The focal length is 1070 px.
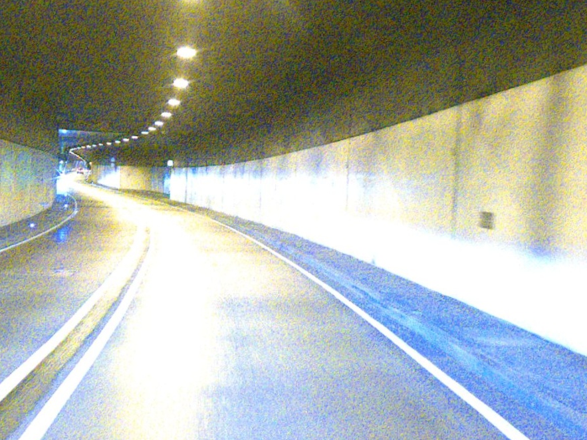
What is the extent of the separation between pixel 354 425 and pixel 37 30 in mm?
18461

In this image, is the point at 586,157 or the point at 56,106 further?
the point at 56,106

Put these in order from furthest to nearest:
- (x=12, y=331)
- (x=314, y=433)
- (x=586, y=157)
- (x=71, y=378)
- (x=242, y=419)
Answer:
(x=12, y=331), (x=586, y=157), (x=71, y=378), (x=242, y=419), (x=314, y=433)

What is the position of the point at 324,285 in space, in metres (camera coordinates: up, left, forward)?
(-1.04, -0.50, 17.98)

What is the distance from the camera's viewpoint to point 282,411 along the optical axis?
7.71 meters

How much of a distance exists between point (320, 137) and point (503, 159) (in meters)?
17.7

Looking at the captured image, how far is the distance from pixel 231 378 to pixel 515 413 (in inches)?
95.5

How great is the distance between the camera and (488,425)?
24.5ft

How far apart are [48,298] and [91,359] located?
551 cm

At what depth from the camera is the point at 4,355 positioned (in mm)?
10042

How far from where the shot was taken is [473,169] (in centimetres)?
1475

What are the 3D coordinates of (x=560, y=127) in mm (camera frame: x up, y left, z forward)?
(916, -2746, 11153)

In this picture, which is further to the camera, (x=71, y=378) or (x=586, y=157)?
(x=586, y=157)

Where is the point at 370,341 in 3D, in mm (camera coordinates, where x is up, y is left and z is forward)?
(-1219, -813, 11411)

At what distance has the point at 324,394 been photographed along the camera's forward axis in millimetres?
8293

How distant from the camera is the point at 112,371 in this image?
9351 millimetres

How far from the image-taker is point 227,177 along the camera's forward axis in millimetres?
59583

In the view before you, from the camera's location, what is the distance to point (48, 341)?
35.9 ft

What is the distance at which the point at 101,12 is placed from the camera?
2147cm

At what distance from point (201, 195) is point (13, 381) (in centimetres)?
6349

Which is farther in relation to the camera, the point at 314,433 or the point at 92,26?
the point at 92,26

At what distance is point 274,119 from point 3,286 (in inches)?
1015

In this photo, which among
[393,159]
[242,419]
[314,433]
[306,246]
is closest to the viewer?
[314,433]
